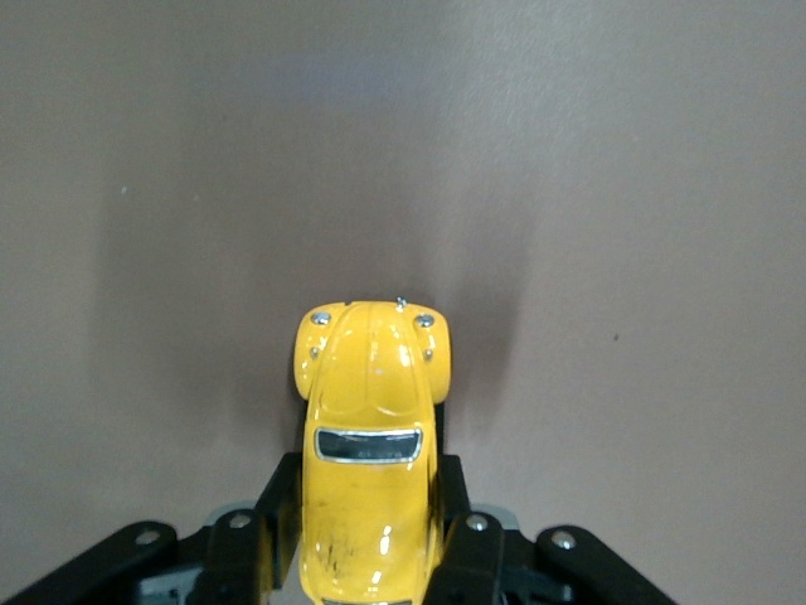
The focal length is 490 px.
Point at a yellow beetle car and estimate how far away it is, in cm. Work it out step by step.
Pixel: (370, 359)
Opposite edges: (304, 451), (436, 451)
Apparent span = 436 - 304 = 132 px
True span ≈ 3.6 cm
Distance from the camera = focal length * true span / apparent span = 490 * 3.6 / 132 = 13.4 cm
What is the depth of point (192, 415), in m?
0.160
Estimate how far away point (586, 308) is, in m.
0.164
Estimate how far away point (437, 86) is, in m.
0.154
